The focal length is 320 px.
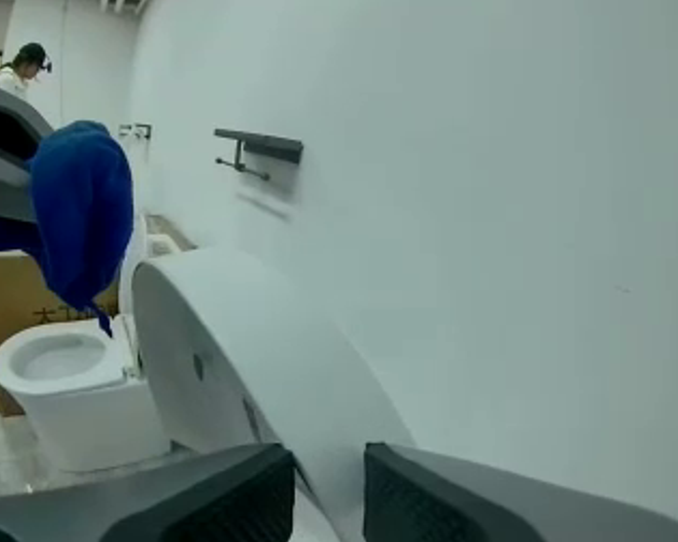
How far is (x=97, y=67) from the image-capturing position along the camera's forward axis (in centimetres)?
283.2

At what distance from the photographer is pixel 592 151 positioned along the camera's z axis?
30.9 cm

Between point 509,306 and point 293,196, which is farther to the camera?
point 293,196

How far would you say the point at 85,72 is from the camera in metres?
2.767

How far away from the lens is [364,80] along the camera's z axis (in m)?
0.561

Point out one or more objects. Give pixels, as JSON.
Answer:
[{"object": "raised toilet lid", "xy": [222, 360]}]

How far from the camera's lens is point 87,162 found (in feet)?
0.454

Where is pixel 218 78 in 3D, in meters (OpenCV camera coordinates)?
(-0.440, -0.715, 1.071)

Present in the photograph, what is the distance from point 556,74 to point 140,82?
3199mm

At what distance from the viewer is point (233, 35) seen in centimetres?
99.3

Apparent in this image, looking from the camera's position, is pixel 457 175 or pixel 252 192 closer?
pixel 457 175

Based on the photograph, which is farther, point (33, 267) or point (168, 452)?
point (168, 452)

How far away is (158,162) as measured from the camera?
1.701 metres

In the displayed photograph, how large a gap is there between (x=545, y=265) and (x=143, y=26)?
4.180 meters

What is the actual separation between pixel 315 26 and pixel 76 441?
1.313m

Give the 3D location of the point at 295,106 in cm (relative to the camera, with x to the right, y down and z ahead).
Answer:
(-9.9, -38.6, 71.8)

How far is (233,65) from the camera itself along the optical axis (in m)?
0.979

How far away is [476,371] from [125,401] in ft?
3.005
